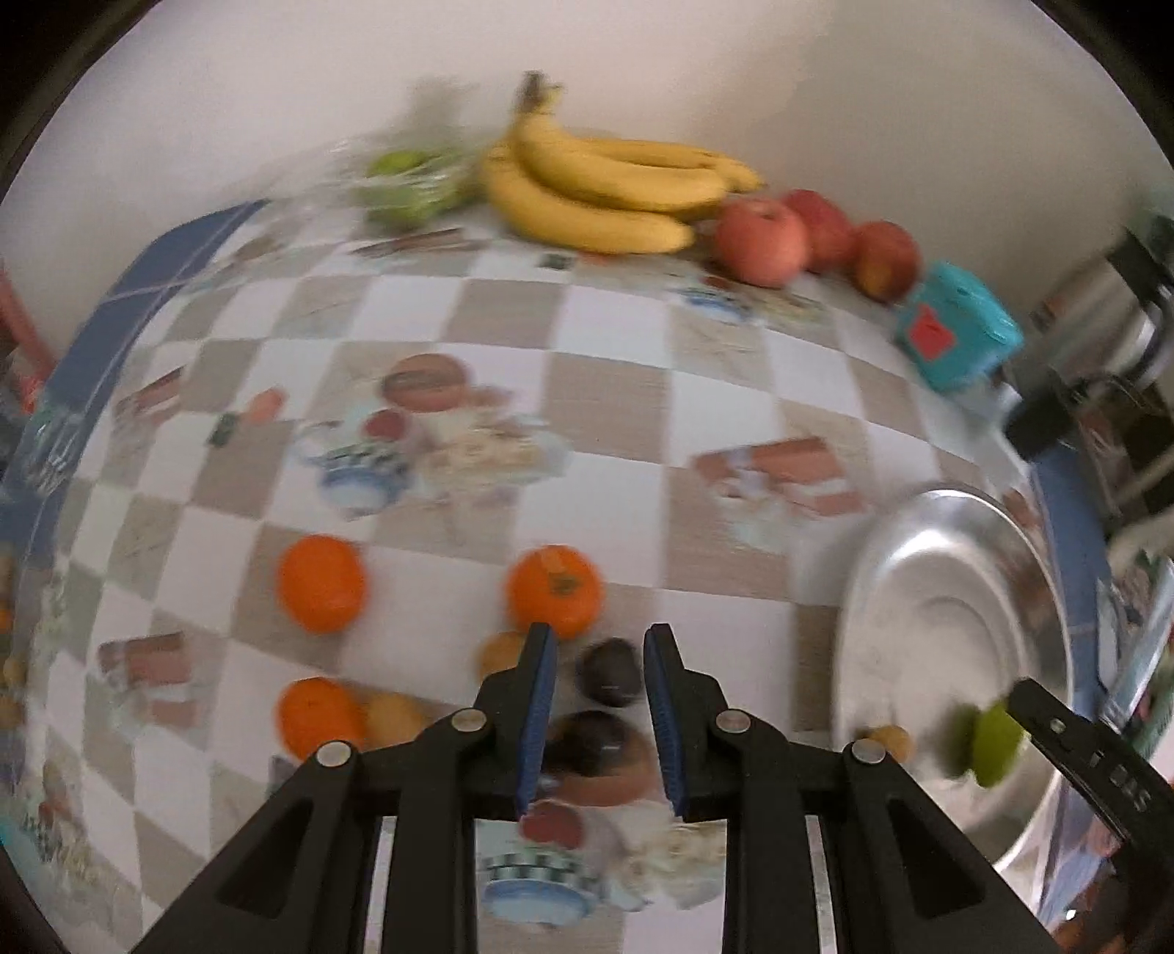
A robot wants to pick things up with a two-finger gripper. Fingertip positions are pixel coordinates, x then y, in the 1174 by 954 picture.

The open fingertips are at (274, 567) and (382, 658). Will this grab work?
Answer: Yes

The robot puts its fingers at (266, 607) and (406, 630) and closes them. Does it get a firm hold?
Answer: Yes

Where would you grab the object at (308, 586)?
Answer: [[303, 654], [368, 530]]

